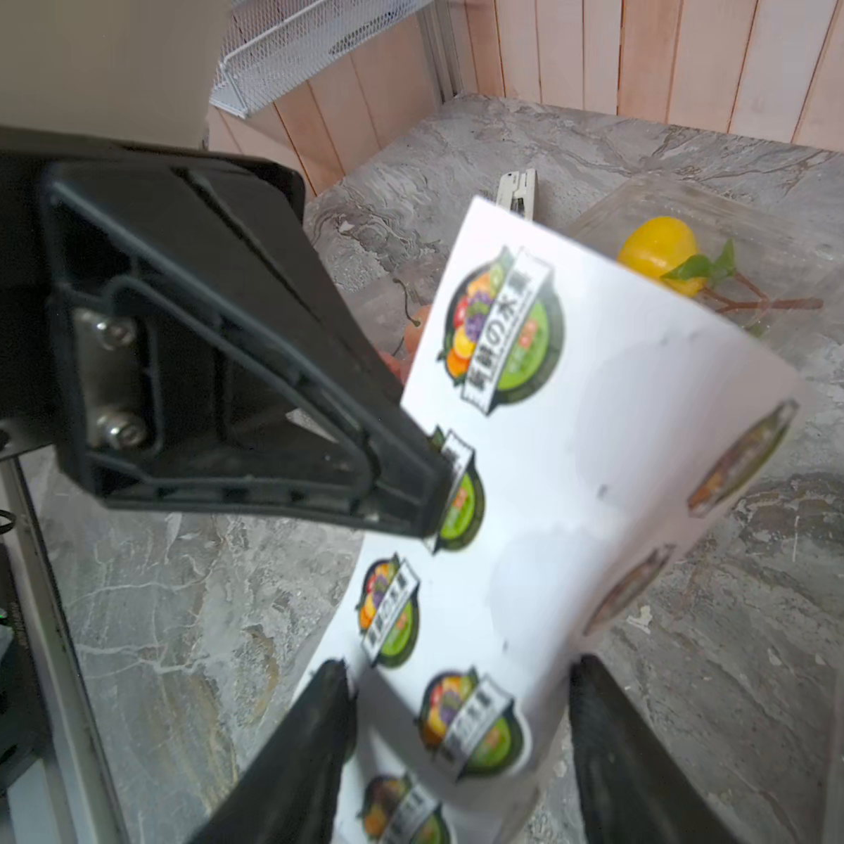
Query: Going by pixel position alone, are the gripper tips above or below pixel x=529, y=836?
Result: The gripper tips appear above pixel x=529, y=836 in the shot.
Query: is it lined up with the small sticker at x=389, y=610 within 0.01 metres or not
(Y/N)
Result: N
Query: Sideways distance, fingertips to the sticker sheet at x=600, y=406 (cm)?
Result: Close to 1.9 centimetres right.
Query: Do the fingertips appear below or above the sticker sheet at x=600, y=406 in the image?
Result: The fingertips appear below the sticker sheet at x=600, y=406 in the image.
